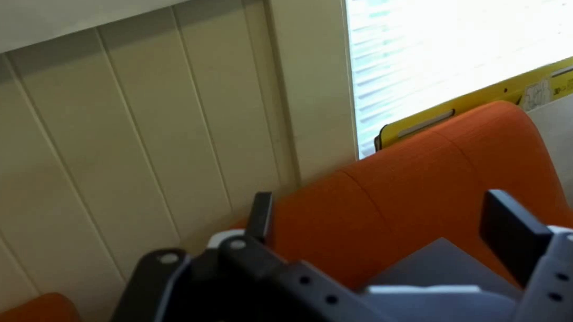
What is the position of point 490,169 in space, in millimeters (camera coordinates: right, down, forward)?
(342, 15, 631)

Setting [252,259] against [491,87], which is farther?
[491,87]

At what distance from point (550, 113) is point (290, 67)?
2.184 feet

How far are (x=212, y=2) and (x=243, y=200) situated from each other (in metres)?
0.284

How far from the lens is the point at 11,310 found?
1.549 ft

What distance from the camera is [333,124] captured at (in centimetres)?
61.6

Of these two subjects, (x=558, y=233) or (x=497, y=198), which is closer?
(x=558, y=233)

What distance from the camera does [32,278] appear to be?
473mm

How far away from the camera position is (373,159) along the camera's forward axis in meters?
0.613

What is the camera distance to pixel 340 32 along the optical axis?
558 millimetres

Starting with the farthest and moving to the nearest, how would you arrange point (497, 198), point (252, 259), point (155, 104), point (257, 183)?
point (257, 183) > point (155, 104) > point (497, 198) > point (252, 259)

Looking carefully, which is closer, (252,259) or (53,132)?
(252,259)

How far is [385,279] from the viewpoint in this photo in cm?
32.6

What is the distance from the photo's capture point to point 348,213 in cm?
55.1

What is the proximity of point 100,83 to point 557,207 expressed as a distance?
2.501 feet

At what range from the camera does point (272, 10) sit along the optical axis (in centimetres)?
49.3

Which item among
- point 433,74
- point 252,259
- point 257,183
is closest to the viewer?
point 252,259

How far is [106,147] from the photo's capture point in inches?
18.05

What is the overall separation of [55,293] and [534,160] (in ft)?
2.501

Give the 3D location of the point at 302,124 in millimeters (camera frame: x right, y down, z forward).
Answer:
(24, -56, 587)

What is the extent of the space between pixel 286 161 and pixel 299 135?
1.89 inches

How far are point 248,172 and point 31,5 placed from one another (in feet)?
1.066

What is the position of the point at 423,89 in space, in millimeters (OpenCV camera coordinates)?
(248, -129, 684)
